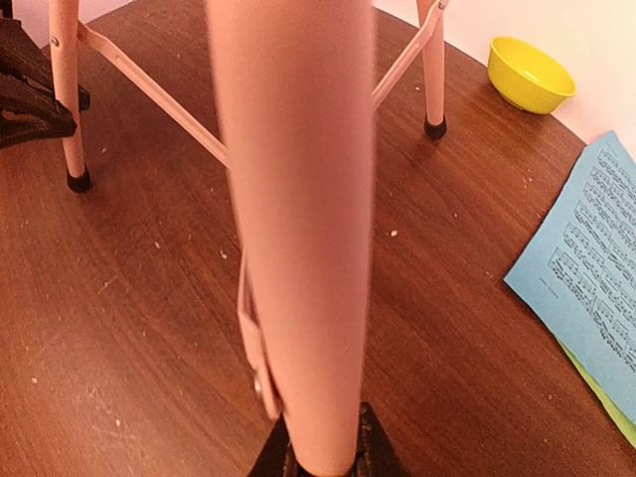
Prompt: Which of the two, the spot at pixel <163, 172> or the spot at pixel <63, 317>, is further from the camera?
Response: The spot at pixel <163, 172>.

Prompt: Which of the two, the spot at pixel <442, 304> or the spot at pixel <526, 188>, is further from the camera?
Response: The spot at pixel <526, 188>.

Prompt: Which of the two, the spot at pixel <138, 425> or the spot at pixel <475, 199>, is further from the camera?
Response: The spot at pixel <475, 199>.

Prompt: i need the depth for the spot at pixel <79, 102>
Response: Approx. 6.0 inches.

